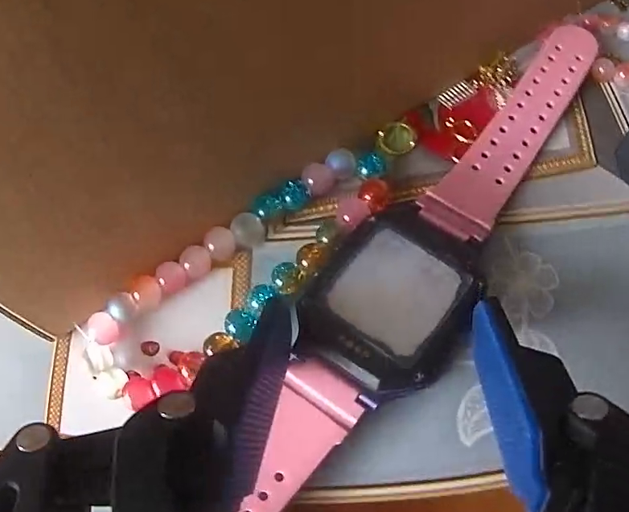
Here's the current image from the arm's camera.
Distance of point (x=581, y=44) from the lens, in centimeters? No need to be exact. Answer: Maybe 16 centimeters.
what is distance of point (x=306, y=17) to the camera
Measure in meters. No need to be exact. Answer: 0.10 meters, roughly.
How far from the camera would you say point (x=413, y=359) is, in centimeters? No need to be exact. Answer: The camera is 13 centimeters from point (x=413, y=359).
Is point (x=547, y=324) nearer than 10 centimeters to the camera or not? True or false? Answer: false
